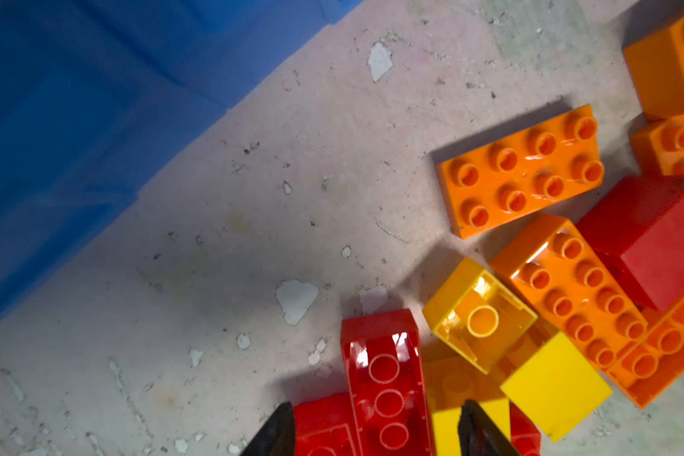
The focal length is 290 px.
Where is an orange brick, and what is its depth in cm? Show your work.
Position in the image: (525, 172)
Endpoints: (446, 203), (596, 144)
Size in the image = sqrt((596 - 446)^2 + (203 - 144)^2) = 161 px
Actual size ≈ 6.5 cm
Depth = focal length * actual size / size in the image = 290 * 6.5 / 161 = 11.7 cm
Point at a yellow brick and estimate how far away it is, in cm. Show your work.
Position in the image: (476, 315)
Endpoints: (452, 347), (503, 285)
Size in the image = sqrt((503 - 452)^2 + (347 - 285)^2) = 80 px
Actual size ≈ 3.1 cm
Depth = focal length * actual size / size in the image = 290 * 3.1 / 80 = 11.2 cm
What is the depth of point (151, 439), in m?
0.141
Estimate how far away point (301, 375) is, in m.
0.139
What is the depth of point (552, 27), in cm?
11.4
